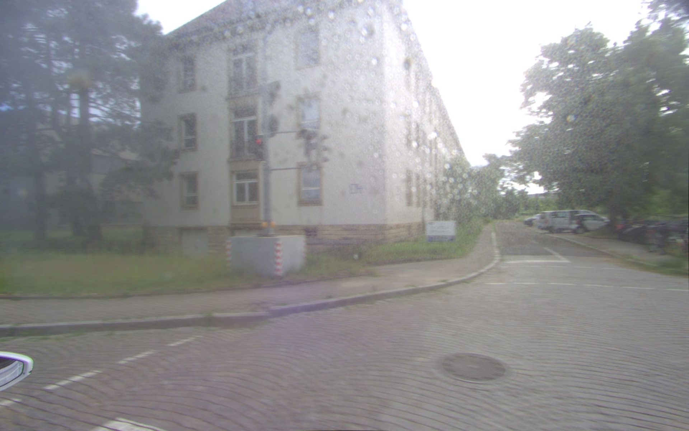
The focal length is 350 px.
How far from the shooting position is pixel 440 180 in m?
35.5

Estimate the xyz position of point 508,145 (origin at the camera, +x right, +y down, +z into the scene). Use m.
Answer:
(11.53, -5.18, 24.90)

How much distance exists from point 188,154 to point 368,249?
531 inches

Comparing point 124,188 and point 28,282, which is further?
point 124,188

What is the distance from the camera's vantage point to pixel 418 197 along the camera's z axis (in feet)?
82.9

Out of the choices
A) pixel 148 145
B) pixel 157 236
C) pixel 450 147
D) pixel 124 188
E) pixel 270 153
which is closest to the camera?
pixel 270 153

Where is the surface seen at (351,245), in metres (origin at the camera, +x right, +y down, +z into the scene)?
(0.35, 1.14, 17.79)

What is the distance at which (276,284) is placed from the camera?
782 cm

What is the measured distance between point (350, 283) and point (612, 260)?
32.3 ft

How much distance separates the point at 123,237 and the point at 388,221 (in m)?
18.8

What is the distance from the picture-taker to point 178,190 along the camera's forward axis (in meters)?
22.3

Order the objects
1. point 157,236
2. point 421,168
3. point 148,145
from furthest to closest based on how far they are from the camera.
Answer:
point 421,168 → point 157,236 → point 148,145

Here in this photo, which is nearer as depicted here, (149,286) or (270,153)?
(149,286)

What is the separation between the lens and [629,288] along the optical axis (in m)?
7.37

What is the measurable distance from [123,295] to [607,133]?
2250 centimetres

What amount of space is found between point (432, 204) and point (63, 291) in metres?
27.4

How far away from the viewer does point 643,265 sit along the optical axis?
10598 mm

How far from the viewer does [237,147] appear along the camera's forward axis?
21152 millimetres

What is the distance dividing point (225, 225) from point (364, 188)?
890 centimetres

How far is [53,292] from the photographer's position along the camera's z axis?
279 inches

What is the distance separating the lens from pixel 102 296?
23.0 feet

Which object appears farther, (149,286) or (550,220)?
(550,220)

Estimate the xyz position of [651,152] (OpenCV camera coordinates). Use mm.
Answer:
(16964, -3726, 19526)
